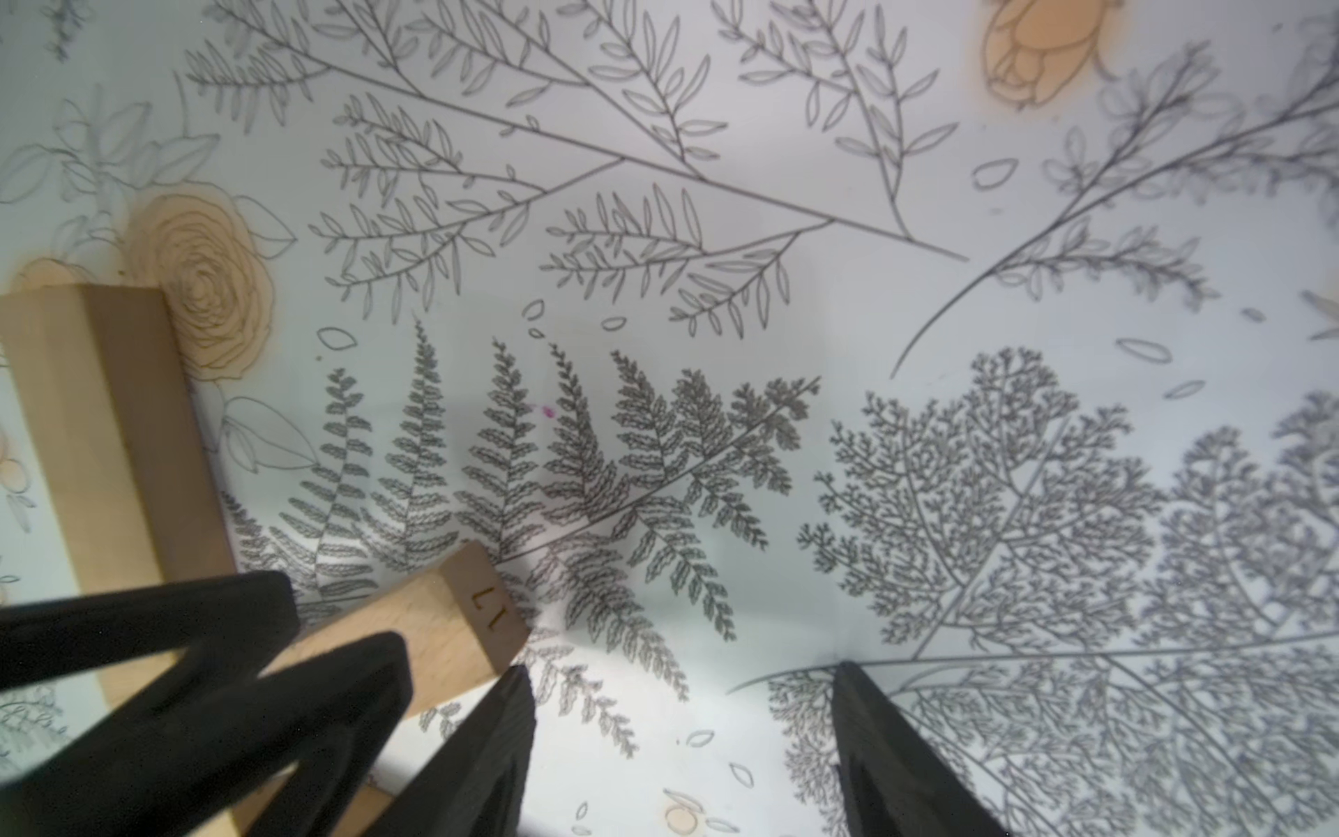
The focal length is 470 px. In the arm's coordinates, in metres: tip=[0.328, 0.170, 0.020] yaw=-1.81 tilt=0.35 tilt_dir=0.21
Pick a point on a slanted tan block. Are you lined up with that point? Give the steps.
Slanted tan block: at (453, 614)
Spot straight below the gripper: (686, 656)
Offset right in the picture ≈ -0.045 m
Offset up in the picture ≈ 0.014 m
Picture right, in the arm's axes = (cos(yaw), sin(yaw)) = (cos(-1.81), sin(-1.81)) = (-0.237, -0.972)
Picture up, in the arm's axes = (-sin(yaw), cos(yaw)) = (0.972, -0.237)
Move = offset right × picture right + offset up × picture up = -0.045 × (-0.237, -0.972) + 0.014 × (0.972, -0.237) = (0.024, 0.040) m
New position = tip + move = (0.328, 0.170) + (0.024, 0.040) = (0.352, 0.210) m
Distance to move = √(0.024² + 0.040²) = 0.047 m
Lined up (within 0.02 m)? 0.047 ≥ 0.02, so no
